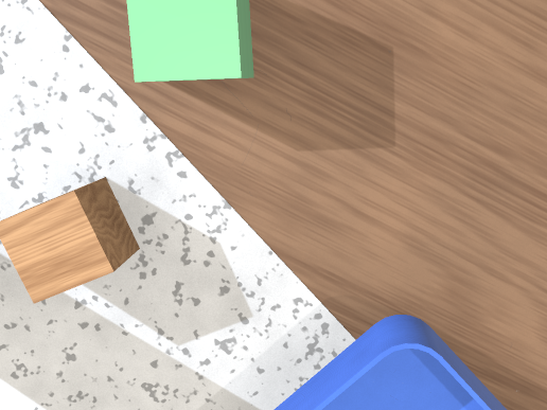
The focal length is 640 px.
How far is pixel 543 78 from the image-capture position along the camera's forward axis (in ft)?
1.089

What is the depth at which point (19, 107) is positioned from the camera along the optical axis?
0.360 meters

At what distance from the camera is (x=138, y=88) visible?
13.90 inches

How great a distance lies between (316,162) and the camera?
35.2 cm

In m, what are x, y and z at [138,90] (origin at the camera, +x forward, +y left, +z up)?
(0.353, 0.072, 0.062)

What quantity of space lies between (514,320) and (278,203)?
153 mm

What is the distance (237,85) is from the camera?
34.8cm

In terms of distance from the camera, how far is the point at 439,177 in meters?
0.347

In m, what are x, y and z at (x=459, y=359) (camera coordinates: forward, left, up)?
(0.363, -0.108, -0.090)

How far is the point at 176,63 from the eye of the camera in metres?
0.299

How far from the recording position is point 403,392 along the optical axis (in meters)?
0.370

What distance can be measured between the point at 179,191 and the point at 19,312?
0.386 feet

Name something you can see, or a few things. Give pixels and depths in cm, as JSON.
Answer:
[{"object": "block", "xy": [189, 23], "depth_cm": 29.5}, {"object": "cube", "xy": [68, 239], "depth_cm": 32.6}]

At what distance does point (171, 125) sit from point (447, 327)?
19.4 cm
